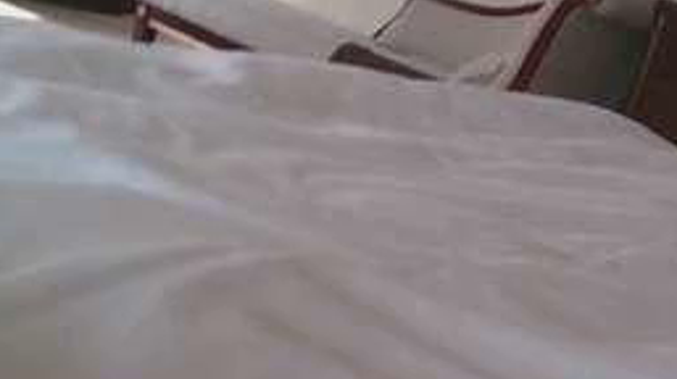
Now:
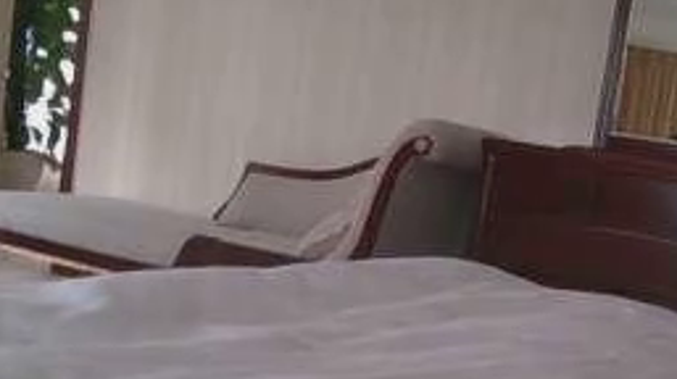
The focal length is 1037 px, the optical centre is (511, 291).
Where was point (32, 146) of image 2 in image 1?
out of view
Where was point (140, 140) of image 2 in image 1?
out of view
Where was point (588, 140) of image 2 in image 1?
out of view
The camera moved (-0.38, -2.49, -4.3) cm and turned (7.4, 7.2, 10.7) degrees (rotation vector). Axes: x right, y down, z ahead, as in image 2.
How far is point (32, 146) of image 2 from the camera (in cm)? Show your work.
Match in image 1: out of view, so can't triangulate
Estimated depth ≈ 491.5 cm
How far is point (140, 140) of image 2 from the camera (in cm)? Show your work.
Match in image 1: out of view, so can't triangulate
Estimated depth ≈ 438.7 cm
